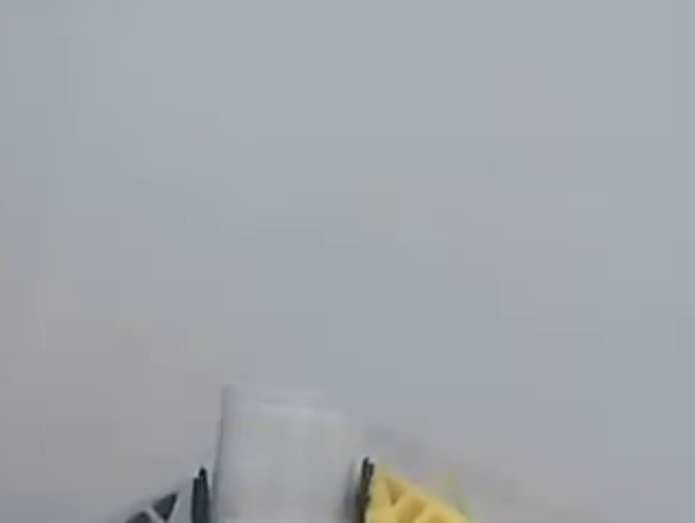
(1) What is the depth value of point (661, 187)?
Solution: 34 cm
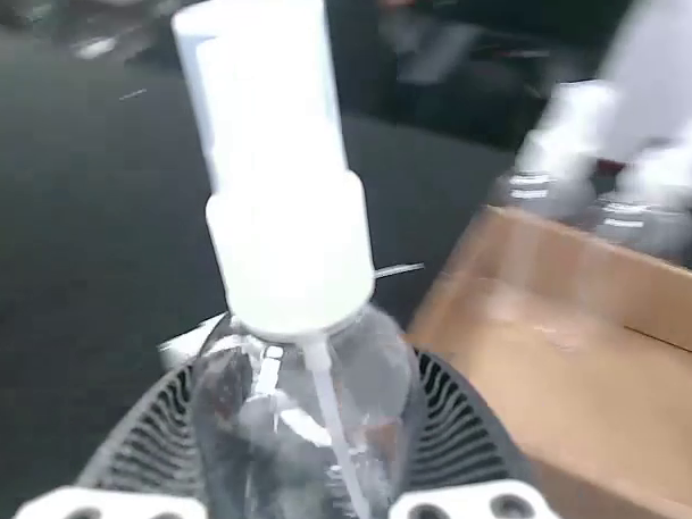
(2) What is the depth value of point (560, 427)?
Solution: 26 cm
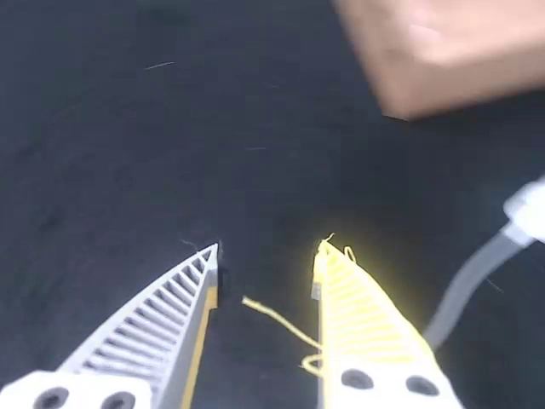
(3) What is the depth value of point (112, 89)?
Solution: 26 cm
